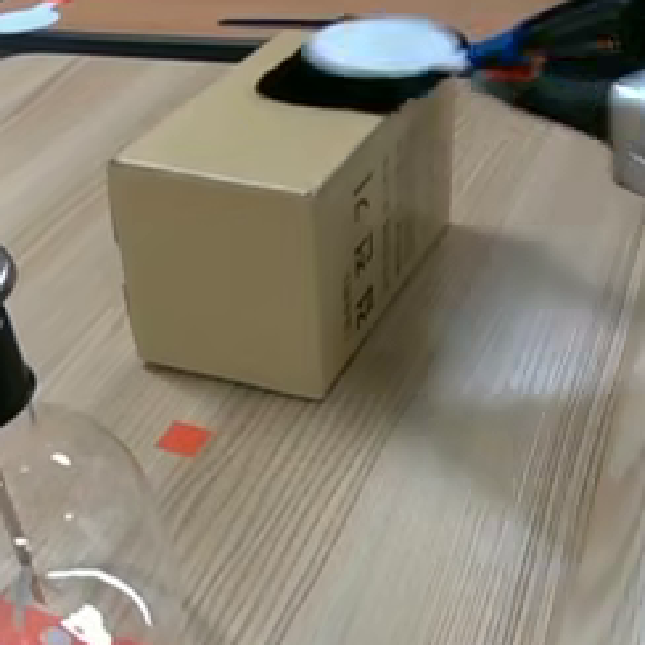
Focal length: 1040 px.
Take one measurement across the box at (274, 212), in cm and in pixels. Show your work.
Physical size ≈ 12.4 cm
Edge pixels: (237, 379), (298, 105)
Apparent size = √((298 − 237)² + (379 − 105)²) = 281 px
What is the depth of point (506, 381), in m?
0.46
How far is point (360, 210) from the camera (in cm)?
45.1
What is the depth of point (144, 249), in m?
0.46
